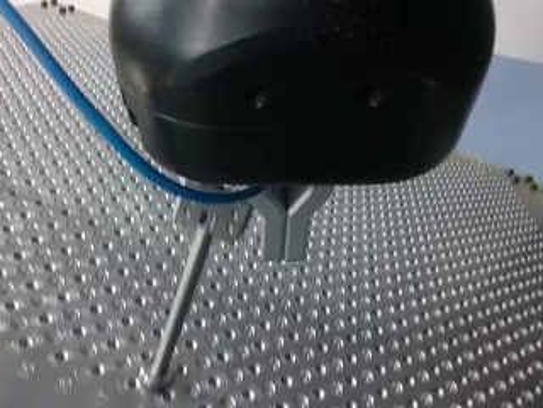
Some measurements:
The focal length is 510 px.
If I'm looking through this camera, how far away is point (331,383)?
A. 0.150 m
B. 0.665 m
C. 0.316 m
C. 0.316 m
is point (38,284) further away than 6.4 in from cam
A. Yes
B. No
A. Yes
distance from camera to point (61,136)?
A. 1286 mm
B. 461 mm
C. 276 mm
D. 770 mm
B. 461 mm
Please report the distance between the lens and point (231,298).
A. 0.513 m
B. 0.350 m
B. 0.350 m
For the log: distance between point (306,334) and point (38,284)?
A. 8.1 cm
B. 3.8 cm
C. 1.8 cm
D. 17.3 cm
D. 17.3 cm
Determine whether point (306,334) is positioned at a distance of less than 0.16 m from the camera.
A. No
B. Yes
A. No
